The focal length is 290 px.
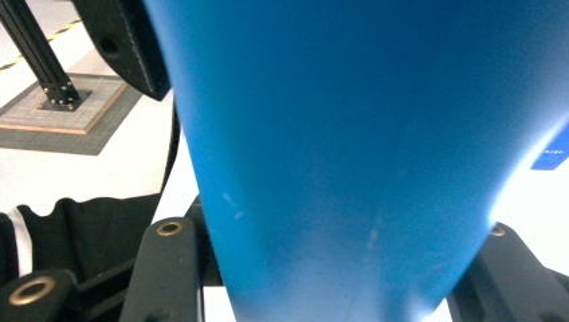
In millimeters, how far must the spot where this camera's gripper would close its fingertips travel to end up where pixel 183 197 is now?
170

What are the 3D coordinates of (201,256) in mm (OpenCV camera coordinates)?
(-20, 24, 73)

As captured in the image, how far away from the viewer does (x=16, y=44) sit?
1075 mm

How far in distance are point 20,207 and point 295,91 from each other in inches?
17.28

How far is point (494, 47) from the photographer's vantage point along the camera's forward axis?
1.34 inches

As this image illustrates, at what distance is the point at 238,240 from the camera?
6.1cm

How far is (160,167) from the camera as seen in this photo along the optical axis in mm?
1091

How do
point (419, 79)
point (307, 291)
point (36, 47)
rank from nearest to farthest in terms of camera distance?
point (419, 79) → point (307, 291) → point (36, 47)

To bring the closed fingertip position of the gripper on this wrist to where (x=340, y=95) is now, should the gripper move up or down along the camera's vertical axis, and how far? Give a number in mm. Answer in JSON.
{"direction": "up", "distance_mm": 17}

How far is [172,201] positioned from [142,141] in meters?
1.05

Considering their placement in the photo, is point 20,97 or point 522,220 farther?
point 20,97

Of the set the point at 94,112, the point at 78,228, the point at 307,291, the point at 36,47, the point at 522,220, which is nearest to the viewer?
the point at 307,291

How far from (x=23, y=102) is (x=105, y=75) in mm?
355

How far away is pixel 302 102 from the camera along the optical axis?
1.54 inches

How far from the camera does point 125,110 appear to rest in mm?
1313

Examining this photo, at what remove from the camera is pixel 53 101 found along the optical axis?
4.122ft

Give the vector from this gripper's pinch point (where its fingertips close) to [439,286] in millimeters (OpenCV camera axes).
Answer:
(27, 21, -45)

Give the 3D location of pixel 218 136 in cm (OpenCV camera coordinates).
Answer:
(-1.0, -0.4, 4.5)

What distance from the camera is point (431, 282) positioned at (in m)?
0.07

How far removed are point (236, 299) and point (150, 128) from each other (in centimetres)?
129.9

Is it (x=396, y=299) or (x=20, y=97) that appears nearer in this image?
(x=396, y=299)

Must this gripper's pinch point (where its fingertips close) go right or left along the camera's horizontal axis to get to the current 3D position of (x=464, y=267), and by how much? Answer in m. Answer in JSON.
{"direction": "right", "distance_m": 0.032}

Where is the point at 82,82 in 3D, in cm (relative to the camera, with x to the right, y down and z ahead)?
(-98.0, -38.7, 141.0)

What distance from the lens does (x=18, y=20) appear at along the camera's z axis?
102.7cm

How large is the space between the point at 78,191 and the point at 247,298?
3.771 ft
